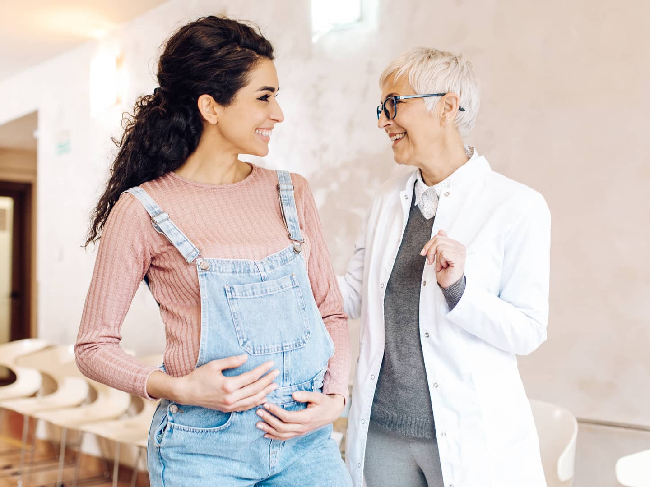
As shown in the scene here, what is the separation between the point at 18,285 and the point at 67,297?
4.18 metres

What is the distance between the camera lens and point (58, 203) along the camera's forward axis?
542 centimetres

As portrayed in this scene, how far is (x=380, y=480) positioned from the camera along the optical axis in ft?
5.41

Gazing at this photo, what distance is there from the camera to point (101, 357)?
4.23 feet

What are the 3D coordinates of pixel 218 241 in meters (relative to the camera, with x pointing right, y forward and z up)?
(-0.20, 1.34, 0.00)

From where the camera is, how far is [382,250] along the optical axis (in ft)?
5.78

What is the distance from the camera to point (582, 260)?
2.49 m

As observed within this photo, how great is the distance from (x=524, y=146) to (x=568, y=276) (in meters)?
0.51

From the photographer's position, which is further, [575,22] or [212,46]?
[575,22]

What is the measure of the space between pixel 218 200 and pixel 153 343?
10.5 feet

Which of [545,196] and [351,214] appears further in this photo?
[351,214]

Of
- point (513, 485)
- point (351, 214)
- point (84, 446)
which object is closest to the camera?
point (513, 485)

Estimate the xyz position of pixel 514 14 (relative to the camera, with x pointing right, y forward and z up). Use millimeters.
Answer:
(722, 2691, 875)

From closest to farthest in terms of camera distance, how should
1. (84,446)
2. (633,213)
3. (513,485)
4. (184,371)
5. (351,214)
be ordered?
(184,371) → (513,485) → (633,213) → (351,214) → (84,446)

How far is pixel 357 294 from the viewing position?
190 centimetres

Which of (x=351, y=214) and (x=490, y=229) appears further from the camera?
(x=351, y=214)

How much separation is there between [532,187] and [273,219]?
1520mm

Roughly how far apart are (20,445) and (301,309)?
5.32m

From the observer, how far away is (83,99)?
519 centimetres

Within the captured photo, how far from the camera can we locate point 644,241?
2.35 metres

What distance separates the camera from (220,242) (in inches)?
52.6

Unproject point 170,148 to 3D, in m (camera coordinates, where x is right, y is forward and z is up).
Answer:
(-0.32, 1.43, 0.20)

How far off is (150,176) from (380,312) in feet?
2.10
